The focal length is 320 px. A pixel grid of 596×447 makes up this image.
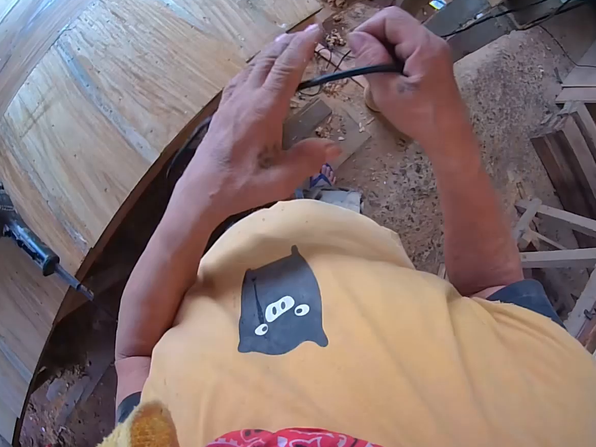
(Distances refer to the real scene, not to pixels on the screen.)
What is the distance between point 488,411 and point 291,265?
0.638 ft

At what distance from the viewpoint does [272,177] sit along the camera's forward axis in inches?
9.24

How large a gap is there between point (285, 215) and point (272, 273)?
0.104 m

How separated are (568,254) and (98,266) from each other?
1.780 metres

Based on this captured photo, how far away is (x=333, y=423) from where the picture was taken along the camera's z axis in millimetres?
138

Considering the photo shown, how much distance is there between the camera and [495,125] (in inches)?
55.53

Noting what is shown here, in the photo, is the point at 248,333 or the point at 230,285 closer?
the point at 248,333

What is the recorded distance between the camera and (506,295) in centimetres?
25.1

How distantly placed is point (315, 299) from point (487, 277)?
0.204 meters

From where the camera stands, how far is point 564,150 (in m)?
1.225

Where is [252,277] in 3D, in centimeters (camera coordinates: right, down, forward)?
(-4.2, 4.9, 28.3)

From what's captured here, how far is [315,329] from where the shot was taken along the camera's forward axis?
0.660 feet

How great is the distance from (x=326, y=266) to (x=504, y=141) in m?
1.672

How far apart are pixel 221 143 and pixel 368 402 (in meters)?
0.202

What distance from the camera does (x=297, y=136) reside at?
134.5 cm

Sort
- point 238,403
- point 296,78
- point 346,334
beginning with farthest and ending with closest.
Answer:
point 296,78 > point 346,334 > point 238,403

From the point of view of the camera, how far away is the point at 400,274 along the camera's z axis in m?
0.237

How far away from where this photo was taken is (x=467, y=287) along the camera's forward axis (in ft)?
1.056

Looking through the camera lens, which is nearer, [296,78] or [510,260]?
[296,78]

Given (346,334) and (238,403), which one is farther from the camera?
(346,334)

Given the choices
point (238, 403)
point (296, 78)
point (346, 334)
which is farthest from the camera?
point (296, 78)

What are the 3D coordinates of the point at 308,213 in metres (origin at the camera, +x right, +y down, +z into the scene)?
(0.012, -0.012, 0.363)

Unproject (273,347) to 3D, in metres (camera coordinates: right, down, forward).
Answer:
(-0.019, 0.085, 0.205)
